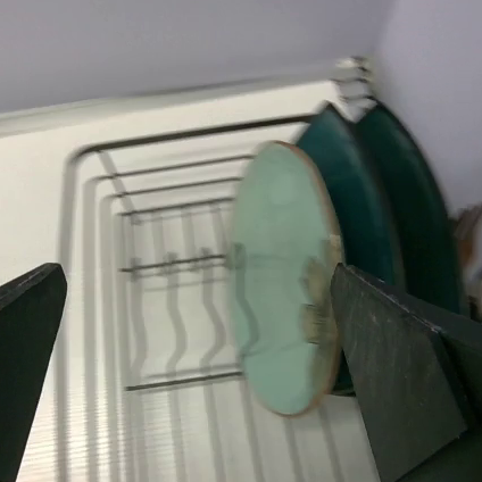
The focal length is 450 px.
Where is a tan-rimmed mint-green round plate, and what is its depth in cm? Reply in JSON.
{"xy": [284, 275], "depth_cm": 30.5}
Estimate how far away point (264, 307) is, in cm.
33.6
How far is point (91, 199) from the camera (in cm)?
49.9
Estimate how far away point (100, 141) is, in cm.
53.7
